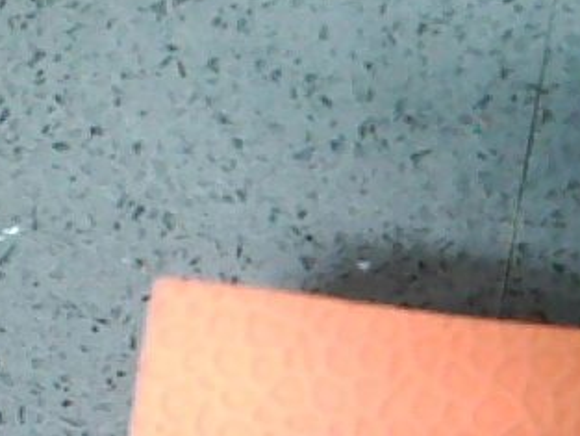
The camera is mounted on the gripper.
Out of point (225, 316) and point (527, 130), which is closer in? In this photo, of point (225, 316) and point (527, 130), the one closer to the camera is point (225, 316).
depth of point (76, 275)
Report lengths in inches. Point (76, 275) is at a depth of 6.9 inches.
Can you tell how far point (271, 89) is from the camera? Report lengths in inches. From where the picture was taken, point (271, 89) is about 7.1 inches away.
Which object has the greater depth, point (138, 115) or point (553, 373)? Measured from the camera, the farther of point (138, 115) and point (553, 373) is point (138, 115).
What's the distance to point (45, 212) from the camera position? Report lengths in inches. The image puts point (45, 212) at a depth of 7.1 inches.
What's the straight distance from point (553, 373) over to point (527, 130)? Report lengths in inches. The straight-line distance between point (553, 373) and point (527, 130) is 3.2 inches.
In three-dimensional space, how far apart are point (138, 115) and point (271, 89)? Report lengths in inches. The distance from point (138, 115) to point (271, 89) is 1.0 inches.
